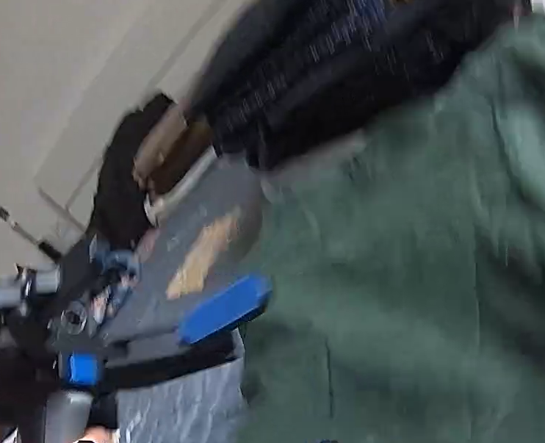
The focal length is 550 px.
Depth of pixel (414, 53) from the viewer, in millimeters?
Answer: About 487 millimeters from the camera.
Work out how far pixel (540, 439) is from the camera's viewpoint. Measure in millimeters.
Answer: It's roughly 148 millimeters from the lens.
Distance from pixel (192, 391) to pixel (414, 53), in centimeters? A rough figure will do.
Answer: Roughly 45 centimeters.
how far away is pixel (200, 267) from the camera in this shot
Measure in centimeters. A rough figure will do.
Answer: That's 98 centimeters.
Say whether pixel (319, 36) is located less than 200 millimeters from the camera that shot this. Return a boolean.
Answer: false
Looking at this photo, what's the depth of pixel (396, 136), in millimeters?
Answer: Somewhere near 337 millimeters.
